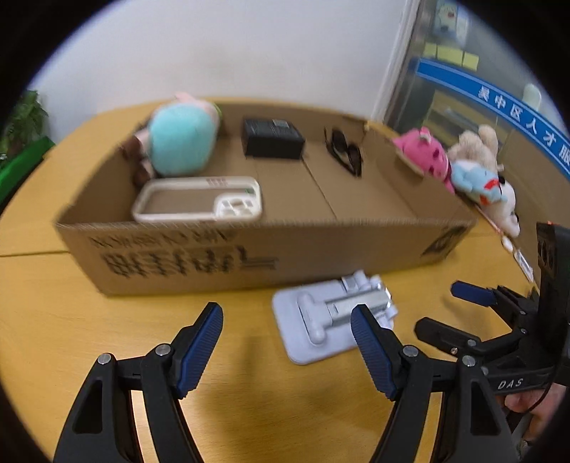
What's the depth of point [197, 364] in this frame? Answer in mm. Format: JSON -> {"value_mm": 73}
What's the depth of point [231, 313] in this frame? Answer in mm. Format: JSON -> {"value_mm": 166}
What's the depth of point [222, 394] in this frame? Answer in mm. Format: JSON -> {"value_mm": 122}
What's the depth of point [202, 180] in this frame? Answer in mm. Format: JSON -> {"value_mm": 254}
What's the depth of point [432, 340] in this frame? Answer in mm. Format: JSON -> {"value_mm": 120}
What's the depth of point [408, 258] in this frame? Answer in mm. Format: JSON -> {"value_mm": 209}
